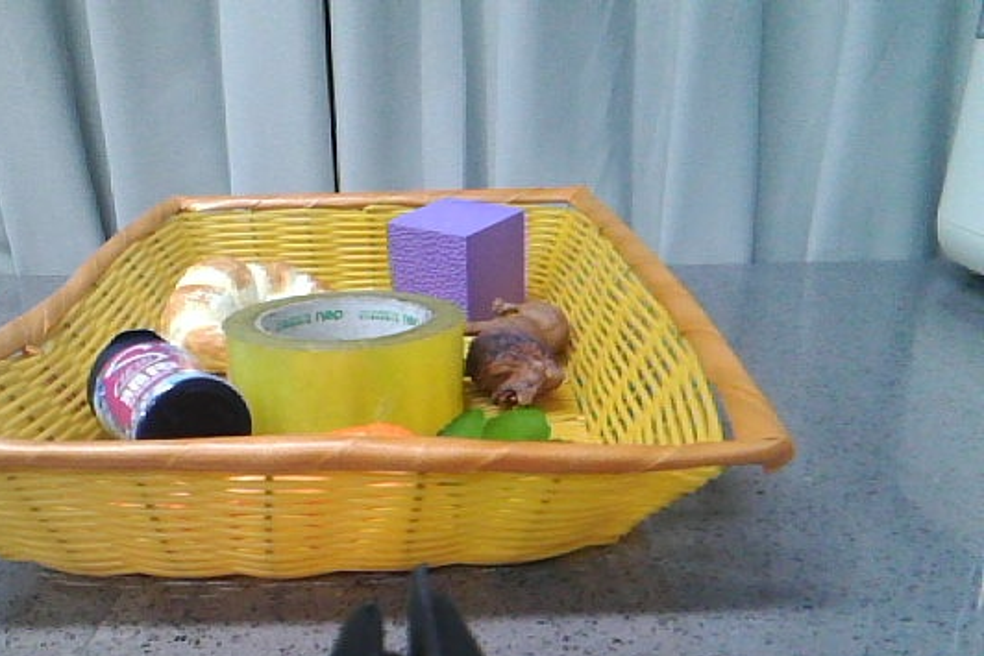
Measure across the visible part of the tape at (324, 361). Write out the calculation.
Actual size: about 10.1 cm
Edges: (230, 362), (461, 362)
Size in pixels = 461 - 230 = 231 px
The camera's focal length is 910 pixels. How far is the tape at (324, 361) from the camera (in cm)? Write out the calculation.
Distance = focal length * actual size / size in pixels = 910 * 10.1 / 231 = 39.8 cm
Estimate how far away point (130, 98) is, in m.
0.726
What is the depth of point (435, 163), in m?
0.743
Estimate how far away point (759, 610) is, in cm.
29.2
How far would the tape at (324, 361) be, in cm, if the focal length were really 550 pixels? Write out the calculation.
Distance = focal length * actual size / size in pixels = 550 * 10.1 / 231 = 24.0 cm
